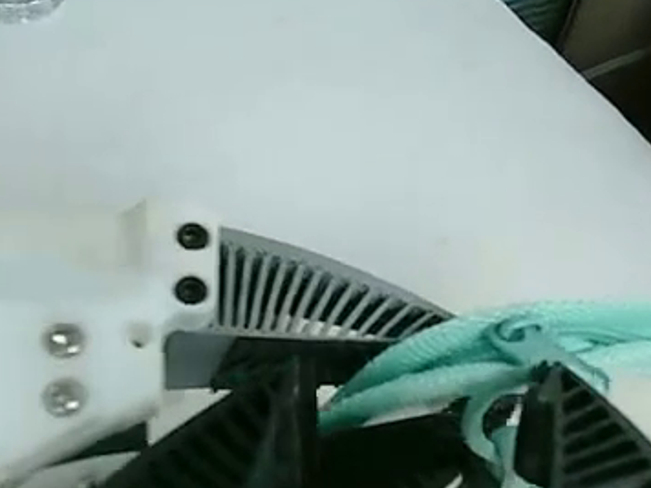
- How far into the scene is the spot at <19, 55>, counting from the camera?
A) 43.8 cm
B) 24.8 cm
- A)
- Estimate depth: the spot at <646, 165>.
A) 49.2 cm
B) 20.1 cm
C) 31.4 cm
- A)
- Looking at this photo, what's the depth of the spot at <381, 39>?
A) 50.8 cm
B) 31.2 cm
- A)
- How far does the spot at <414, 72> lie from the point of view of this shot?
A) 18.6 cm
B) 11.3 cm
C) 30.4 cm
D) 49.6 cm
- D)
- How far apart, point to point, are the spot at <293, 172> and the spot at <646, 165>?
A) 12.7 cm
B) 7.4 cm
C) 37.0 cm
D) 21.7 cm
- D)
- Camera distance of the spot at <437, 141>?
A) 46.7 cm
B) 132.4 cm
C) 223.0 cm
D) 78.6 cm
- A)
